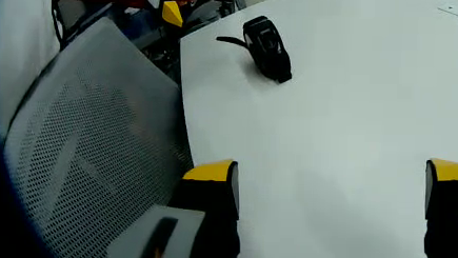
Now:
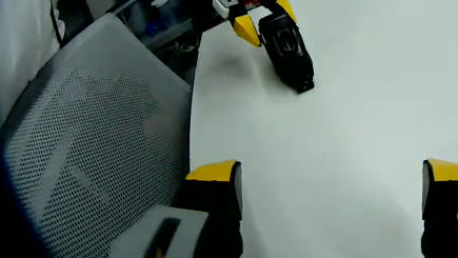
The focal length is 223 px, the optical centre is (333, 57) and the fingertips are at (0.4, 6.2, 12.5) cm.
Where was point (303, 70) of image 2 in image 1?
[283, 65]
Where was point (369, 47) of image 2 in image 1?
[335, 47]
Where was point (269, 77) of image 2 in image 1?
[250, 73]
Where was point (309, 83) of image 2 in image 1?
[288, 78]
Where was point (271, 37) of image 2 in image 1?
[255, 37]
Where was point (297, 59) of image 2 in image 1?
[277, 56]
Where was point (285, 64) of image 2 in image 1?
[268, 60]
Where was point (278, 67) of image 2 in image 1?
[260, 64]
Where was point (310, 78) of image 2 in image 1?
[288, 73]
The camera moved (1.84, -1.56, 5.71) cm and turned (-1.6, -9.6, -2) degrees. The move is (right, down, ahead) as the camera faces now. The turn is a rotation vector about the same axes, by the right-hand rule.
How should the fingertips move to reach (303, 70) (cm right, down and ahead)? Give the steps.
Same point in image 1: (283, 65)
Lens distortion: small
Without the rotation = (283, 65) rotated by (1.6, 9.6, 2) degrees = (321, 58)
Parallax in x = 321 - 303 = 18 px
Pixels from centre = 321 - 333 = -12 px
Depth = (focal length * move right - pixels from centre * move ahead) / parallax = (223 * 1.84 - (-12) * 5.71) / 18 = (410.32 - (-68.52)) / 18 = 478.84 / 18 = 26.6 cm
Right of the camera = (x - centre x) * depth / focal length = (303 - 333) * 26.6 / 223 = -3.6 cm
Down from the camera = (y - centre y) * depth / focal length = (70 - 57) * 26.6 / 223 = 1.6 cm
Offset = (right, down, depth) - fingertips = (-3.6, 1.6, 26.6) - (0.4, 6.2, 12.5) = (-4.0, -4.6, 14.1) cm
Between the fingers? no
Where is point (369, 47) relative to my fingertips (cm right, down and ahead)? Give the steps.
Same point in image 1: (335, 47)
Lens distortion: small
Without the rotation = (335, 47) rotated by (1.6, 9.6, 2) degrees = (373, 41)
Parallax in y = 41 - 47 = -6 px, too small to triangulate
Depth: about 33.4 cm
Right of the camera = (x - centre x) * depth / focal length = (369 - 333) * 33.4 / 223 = 5.4 cm
Down from the camera = (y - centre y) * depth / focal length = (47 - 57) * 33.4 / 223 = -1.5 cm
Offset = (right, down, depth) - fingertips = (5.4, -1.5, 33.4) - (0.4, 6.2, 12.5) = (5.0, -7.7, 20.9) cm
Between the fingers? no
